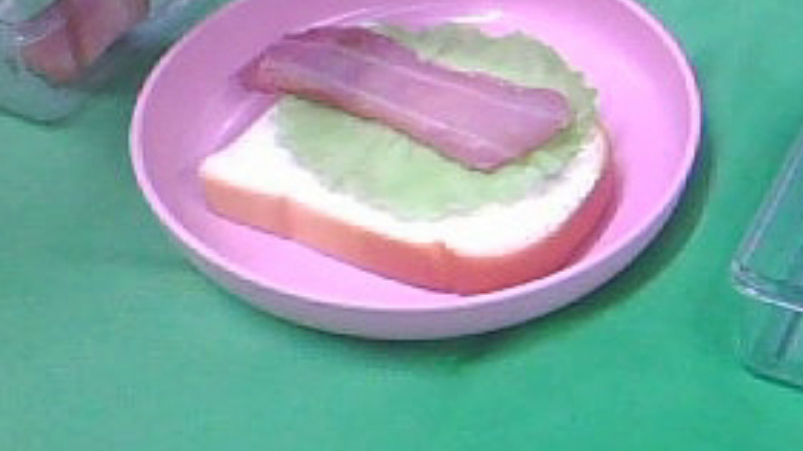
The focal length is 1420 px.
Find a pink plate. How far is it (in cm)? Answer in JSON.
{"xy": [195, 104], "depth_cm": 54.0}
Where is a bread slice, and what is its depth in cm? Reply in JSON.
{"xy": [335, 181], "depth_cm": 49.7}
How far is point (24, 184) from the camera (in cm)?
53.7
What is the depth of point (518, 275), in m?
0.488
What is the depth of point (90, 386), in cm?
47.1
